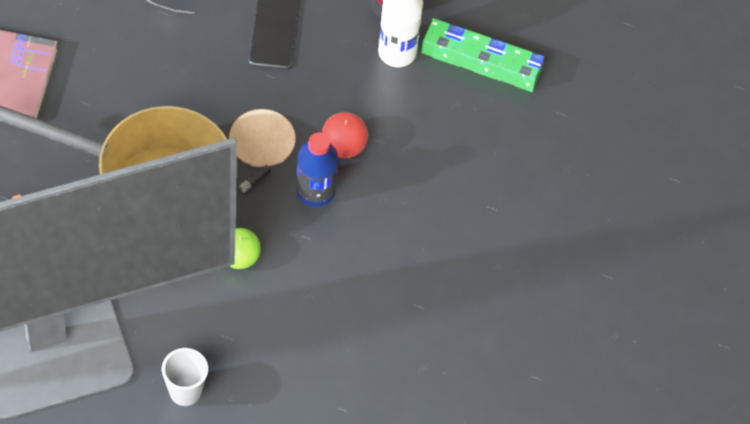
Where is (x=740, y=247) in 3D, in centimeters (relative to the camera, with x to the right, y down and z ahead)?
(56.3, 5.5, 390.5)

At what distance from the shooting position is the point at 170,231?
11.647 feet

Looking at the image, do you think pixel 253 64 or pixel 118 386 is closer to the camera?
pixel 118 386

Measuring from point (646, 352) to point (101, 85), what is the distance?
3.117 ft

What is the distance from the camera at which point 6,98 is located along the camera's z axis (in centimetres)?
393.2

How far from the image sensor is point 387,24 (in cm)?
394.2

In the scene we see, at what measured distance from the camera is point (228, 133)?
155.71 inches

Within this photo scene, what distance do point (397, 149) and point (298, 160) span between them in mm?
201

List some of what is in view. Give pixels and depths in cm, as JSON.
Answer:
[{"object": "coaster", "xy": [263, 138], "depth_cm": 395.0}, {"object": "box", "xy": [482, 55], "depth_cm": 400.5}]

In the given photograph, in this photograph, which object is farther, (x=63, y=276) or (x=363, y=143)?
(x=363, y=143)

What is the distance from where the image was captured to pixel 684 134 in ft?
13.119

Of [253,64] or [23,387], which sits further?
[253,64]

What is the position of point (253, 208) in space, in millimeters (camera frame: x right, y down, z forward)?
(-187, -6, 3893)

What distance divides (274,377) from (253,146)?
15.60 inches

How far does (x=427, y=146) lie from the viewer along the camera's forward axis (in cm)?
396.3

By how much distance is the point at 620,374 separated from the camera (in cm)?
378.9

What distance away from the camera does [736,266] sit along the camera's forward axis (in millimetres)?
3889

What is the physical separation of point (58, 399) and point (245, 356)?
0.928ft
